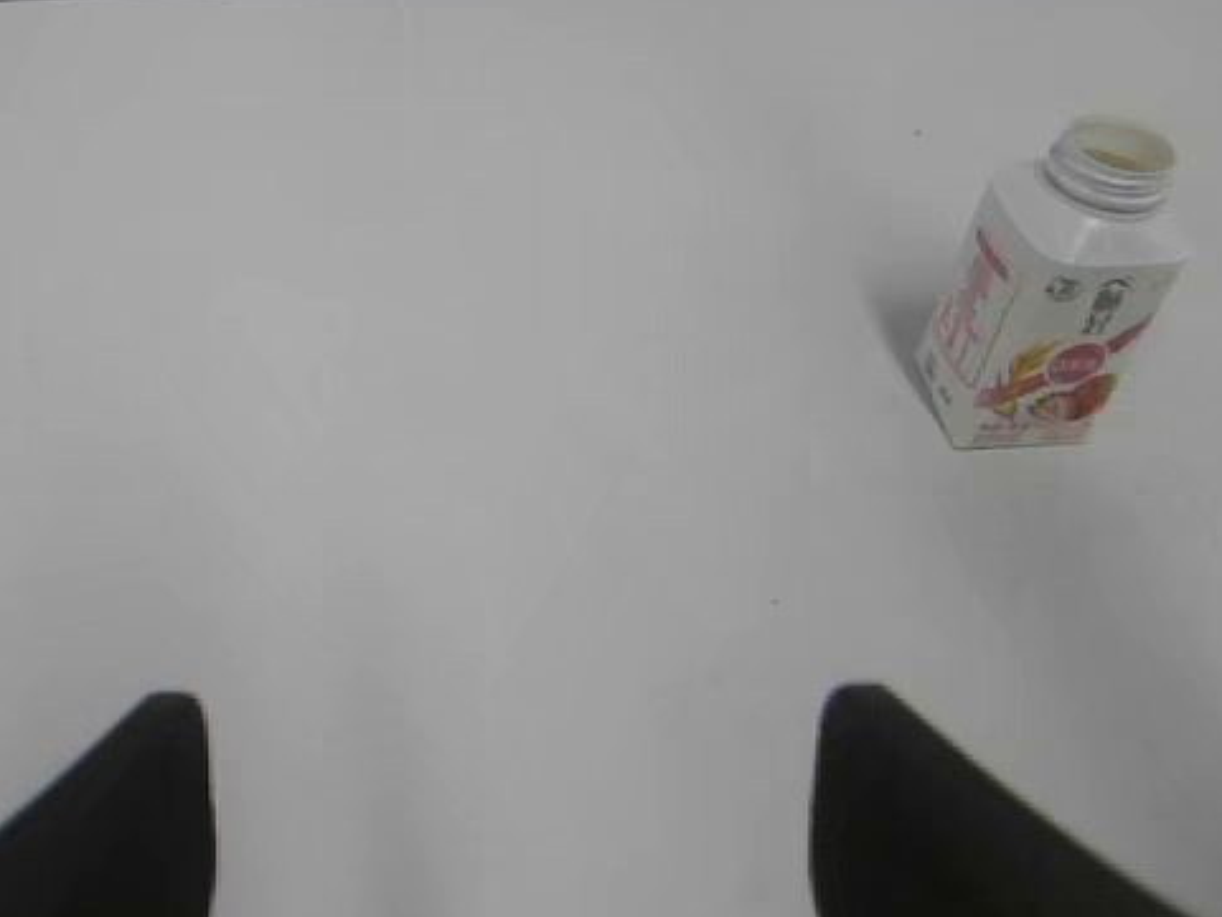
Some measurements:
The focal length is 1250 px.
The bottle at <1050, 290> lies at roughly 40.8cm from the camera.
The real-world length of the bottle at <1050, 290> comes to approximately 12.7cm.
